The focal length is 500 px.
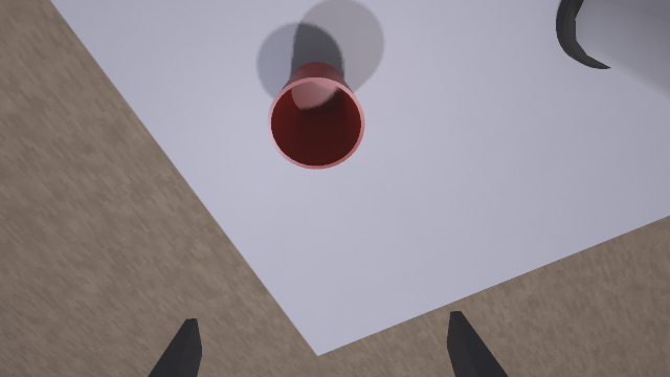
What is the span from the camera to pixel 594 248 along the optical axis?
152.0cm

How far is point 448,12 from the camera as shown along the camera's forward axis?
0.447 meters

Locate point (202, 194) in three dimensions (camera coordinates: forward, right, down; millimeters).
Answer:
(528, -140, 6)

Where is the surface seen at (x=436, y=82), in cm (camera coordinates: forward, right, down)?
(47.7, 9.6, -10.1)

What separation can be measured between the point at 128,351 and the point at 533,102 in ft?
5.259

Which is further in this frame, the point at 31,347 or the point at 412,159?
the point at 31,347

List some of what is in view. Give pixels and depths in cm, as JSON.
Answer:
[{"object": "cup", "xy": [315, 118], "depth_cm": 48.0}]

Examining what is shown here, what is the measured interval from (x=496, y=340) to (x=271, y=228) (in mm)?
1378

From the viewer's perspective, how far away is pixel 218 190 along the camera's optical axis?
20.70 inches

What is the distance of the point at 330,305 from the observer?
0.603 meters

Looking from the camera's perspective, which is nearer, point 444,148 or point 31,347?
point 444,148

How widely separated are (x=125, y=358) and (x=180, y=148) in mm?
1442

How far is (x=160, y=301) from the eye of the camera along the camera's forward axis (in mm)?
1573

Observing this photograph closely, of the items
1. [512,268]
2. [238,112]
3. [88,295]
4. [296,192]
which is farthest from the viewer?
[88,295]

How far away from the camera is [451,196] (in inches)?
21.12

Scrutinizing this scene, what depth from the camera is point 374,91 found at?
0.480 m

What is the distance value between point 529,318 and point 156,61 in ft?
5.030

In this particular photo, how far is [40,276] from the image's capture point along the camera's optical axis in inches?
59.74
